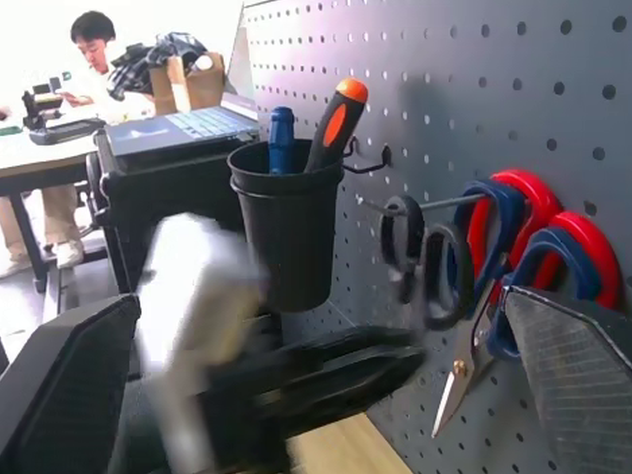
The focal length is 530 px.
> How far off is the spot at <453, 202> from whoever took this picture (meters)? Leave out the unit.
0.297
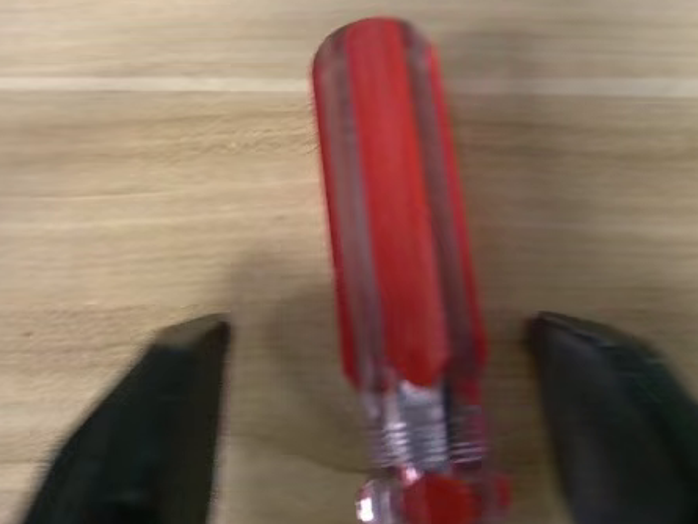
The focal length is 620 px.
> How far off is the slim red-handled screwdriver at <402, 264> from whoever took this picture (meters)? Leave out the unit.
0.094
